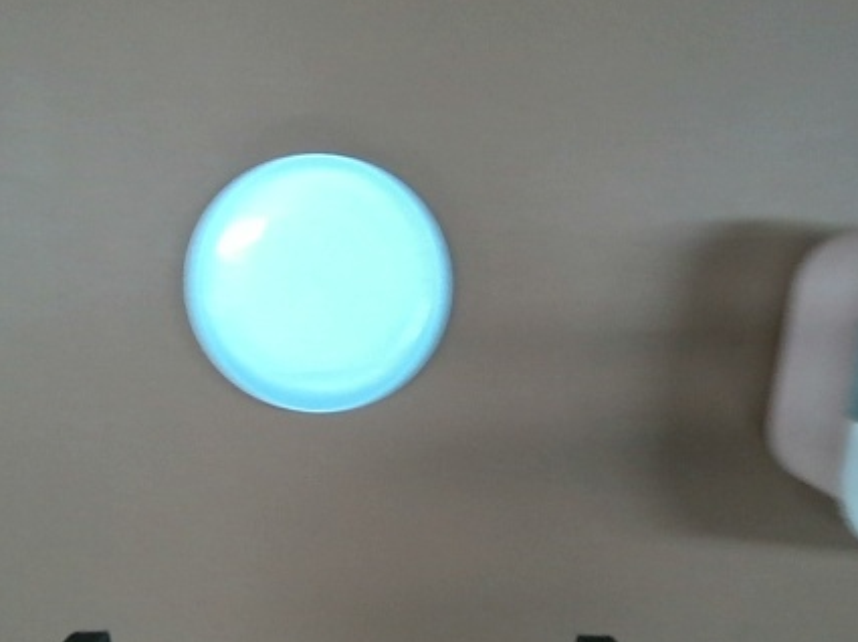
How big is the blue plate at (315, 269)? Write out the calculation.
Real size ~ 19.3 cm
Edge pixels: (184, 282), (451, 282)
Size in pixels = 451 - 184 = 267 px
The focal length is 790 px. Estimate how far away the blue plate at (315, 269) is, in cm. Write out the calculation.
Distance from the camera = focal length * real size / size in pixels = 790 * 19.3 / 267 = 57.1 cm
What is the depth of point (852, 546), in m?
0.649
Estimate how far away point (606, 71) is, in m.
0.576
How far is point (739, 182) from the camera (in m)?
0.596
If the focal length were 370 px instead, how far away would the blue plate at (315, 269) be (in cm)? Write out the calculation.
Distance from the camera = focal length * real size / size in pixels = 370 * 19.3 / 267 = 26.7 cm
